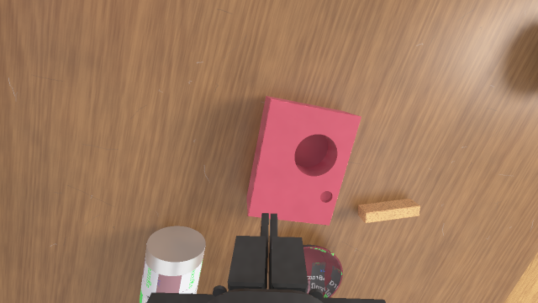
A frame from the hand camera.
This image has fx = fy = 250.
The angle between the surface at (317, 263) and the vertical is 90°.
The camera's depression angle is 72°.
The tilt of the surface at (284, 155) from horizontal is 0°.
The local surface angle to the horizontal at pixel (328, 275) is 42°.
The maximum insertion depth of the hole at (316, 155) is 25 millimeters.
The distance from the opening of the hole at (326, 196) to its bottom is 4 millimeters.
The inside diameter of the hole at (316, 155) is 40 millimeters.
